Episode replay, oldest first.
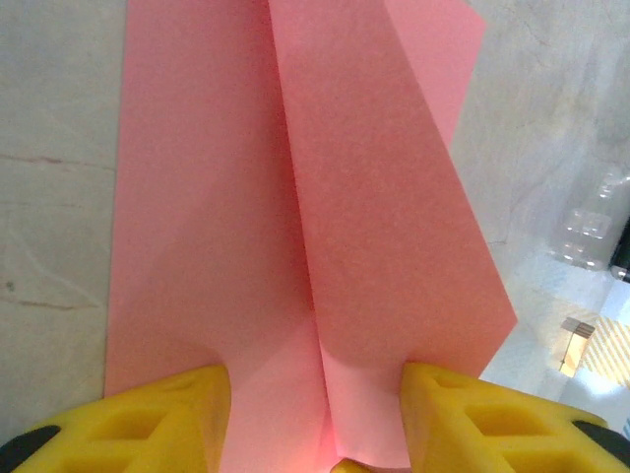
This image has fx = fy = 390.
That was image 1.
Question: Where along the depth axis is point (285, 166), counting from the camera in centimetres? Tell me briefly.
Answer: Looking through the camera, point (285, 166) is about 8.5 centimeters away.

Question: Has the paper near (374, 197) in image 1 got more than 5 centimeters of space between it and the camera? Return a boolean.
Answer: True

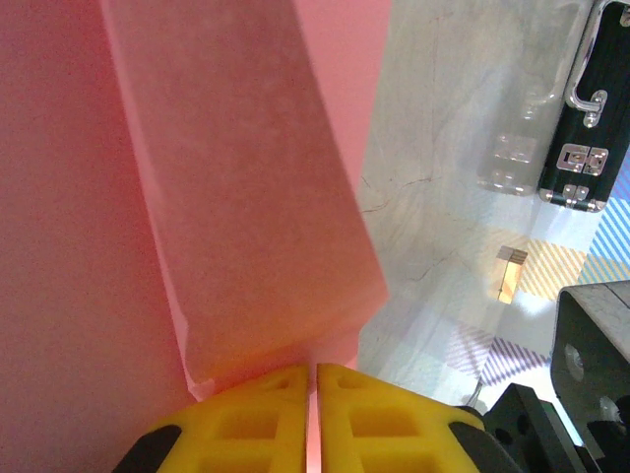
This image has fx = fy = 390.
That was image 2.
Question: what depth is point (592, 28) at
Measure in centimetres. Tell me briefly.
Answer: The camera sees point (592, 28) at a depth of 36.5 centimeters.

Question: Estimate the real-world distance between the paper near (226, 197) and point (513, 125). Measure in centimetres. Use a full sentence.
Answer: The vector from the paper near (226, 197) to point (513, 125) has a length of 23.7 centimeters.

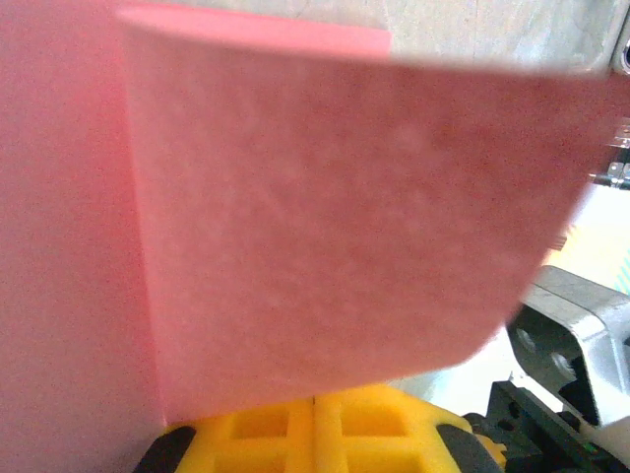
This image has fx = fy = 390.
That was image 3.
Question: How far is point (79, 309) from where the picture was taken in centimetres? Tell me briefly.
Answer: Point (79, 309) lies at roughly 4.8 centimeters from the camera.

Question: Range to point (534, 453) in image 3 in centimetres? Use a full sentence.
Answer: Point (534, 453) in image 3 lies at roughly 14.4 centimeters from the camera.

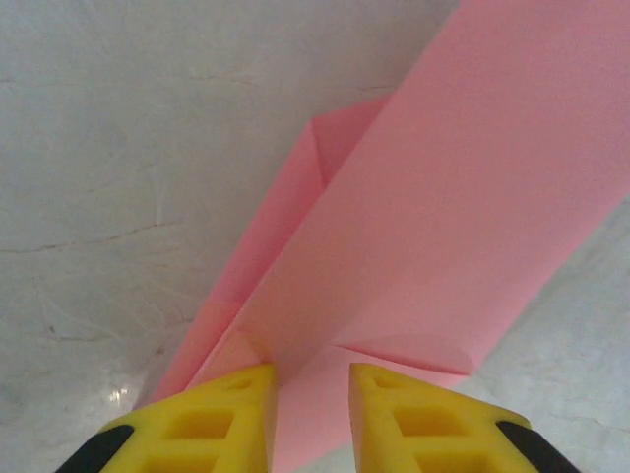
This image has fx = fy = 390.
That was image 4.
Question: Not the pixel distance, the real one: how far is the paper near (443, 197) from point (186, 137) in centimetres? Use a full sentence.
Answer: The actual distance between the paper near (443, 197) and point (186, 137) is close to 7.3 centimeters.

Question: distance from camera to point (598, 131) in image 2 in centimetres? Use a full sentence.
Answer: The photo places point (598, 131) in image 2 at a depth of 39.2 centimeters.

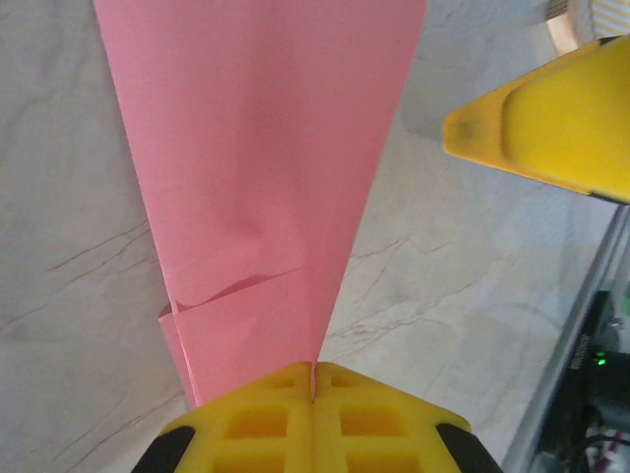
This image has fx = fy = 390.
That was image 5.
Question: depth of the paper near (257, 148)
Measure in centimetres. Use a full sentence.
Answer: The range from the camera to the paper near (257, 148) is 11.9 centimeters.

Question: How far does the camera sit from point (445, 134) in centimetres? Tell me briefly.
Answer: Measured from the camera, point (445, 134) is 16.0 centimeters away.

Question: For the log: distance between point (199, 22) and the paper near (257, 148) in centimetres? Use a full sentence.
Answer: A string stretched from point (199, 22) to the paper near (257, 148) would measure 3.7 centimeters.

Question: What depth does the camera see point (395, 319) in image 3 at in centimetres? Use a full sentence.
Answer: From the lens, point (395, 319) in image 3 is about 6.4 centimeters away.

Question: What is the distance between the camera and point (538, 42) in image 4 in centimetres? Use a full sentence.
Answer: Along the camera's viewing axis, point (538, 42) in image 4 is 11.1 centimeters out.

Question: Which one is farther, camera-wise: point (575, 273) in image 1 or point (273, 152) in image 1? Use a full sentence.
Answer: Comparing point (273, 152) in image 1 and point (575, 273) in image 1, the more distant object is point (575, 273) in image 1.

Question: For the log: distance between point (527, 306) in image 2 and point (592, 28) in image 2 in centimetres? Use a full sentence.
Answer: The distance separating point (527, 306) in image 2 and point (592, 28) in image 2 is roughly 40.3 centimeters.

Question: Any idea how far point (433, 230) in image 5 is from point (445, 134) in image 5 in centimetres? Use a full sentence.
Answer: Point (433, 230) in image 5 and point (445, 134) in image 5 sit about 4.8 centimeters from each other.

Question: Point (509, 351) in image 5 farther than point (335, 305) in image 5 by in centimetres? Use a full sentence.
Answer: From the viewpoint, point (509, 351) in image 5 is farther than point (335, 305) in image 5 by approximately 10.0 centimeters.

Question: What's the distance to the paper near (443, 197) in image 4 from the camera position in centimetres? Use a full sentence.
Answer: In camera coordinates, the paper near (443, 197) in image 4 has a depth of 11.3 centimeters.

